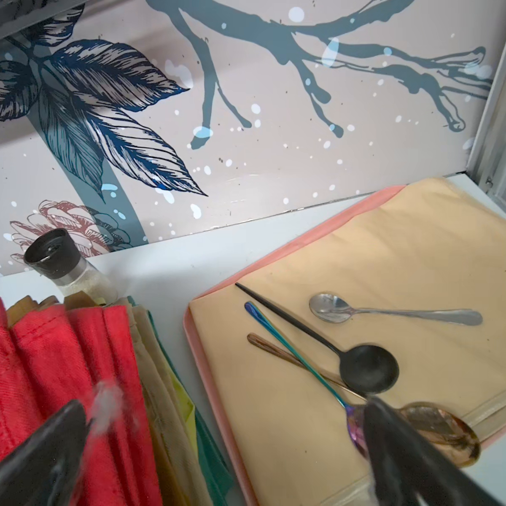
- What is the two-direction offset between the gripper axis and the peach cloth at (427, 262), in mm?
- Right by 245 mm, down by 76 mm.
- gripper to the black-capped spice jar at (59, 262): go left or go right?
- Left.
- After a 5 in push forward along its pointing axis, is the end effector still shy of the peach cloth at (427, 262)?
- Yep.
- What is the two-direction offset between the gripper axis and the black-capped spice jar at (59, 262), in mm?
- Left by 210 mm, down by 89 mm.
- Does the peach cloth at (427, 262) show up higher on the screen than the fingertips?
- Yep.
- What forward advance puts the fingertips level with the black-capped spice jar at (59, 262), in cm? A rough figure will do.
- 26 cm.
